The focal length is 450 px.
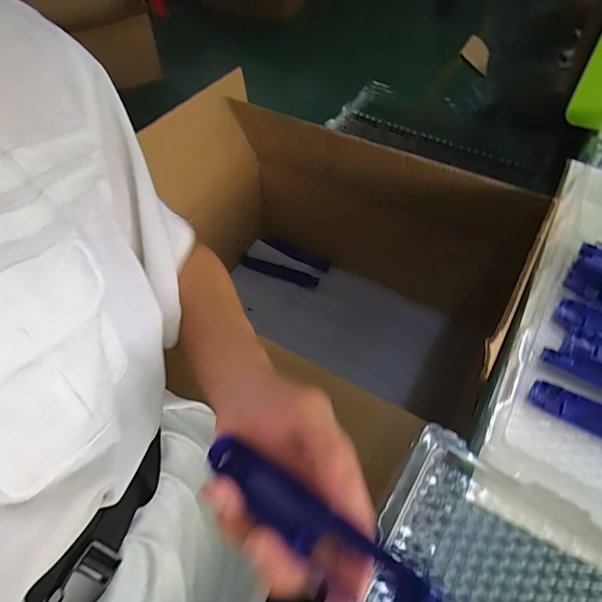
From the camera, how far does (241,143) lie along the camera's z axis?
0.815 meters

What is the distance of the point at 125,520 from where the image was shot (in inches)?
13.06

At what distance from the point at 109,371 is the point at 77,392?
1.13 inches

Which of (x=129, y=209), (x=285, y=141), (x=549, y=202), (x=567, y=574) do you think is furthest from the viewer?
(x=285, y=141)

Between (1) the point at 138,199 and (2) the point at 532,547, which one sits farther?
(2) the point at 532,547

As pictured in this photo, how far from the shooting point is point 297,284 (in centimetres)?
95.9

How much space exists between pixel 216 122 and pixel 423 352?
0.561 metres

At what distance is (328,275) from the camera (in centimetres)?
96.1

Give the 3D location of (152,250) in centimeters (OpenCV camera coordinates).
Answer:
(-11.2, -3.8, 34.1)

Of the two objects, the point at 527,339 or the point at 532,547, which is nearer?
the point at 532,547

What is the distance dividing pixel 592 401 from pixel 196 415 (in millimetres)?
389

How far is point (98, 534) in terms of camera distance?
0.309m

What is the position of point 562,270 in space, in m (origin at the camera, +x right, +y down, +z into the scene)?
(0.307, -0.036, 0.532)

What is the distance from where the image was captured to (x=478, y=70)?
165.6cm

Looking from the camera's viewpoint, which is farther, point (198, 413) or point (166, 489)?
point (198, 413)

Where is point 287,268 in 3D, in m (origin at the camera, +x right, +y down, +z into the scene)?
(-0.030, -0.071, 0.979)

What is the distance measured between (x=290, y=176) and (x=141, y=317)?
616 mm

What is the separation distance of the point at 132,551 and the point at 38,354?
16.4 cm

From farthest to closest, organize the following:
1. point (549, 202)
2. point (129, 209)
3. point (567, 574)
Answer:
point (549, 202) > point (567, 574) > point (129, 209)

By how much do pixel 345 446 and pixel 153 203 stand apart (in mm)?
213

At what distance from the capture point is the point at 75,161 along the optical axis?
0.861 feet

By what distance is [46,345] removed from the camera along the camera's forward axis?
0.263 meters

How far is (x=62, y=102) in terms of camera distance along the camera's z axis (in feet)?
0.802
